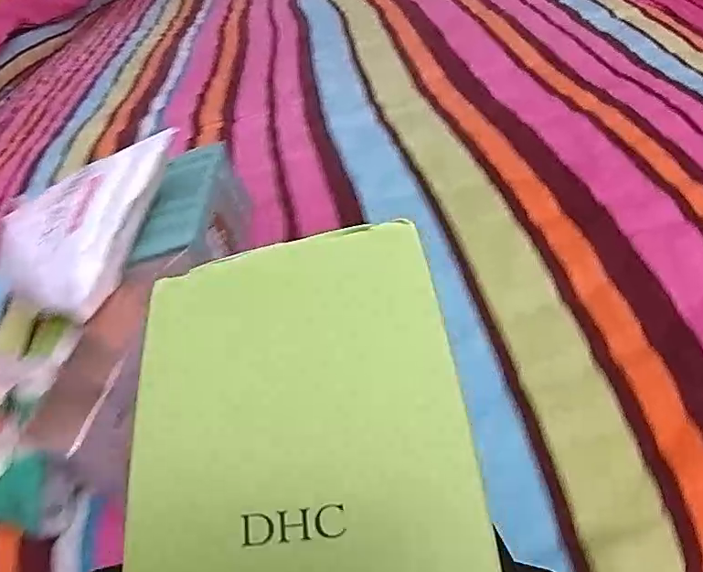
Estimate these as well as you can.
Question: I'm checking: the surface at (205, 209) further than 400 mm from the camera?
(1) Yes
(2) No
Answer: (2)

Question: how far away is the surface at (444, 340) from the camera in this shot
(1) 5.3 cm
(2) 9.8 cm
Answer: (2)

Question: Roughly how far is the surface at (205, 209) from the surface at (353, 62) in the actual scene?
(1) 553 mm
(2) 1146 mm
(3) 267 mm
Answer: (3)

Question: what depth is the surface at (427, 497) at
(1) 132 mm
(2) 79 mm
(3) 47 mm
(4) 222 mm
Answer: (2)

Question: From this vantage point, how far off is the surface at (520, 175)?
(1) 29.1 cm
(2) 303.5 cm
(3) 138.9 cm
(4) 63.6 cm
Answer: (1)

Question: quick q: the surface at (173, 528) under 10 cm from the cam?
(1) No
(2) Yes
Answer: (2)

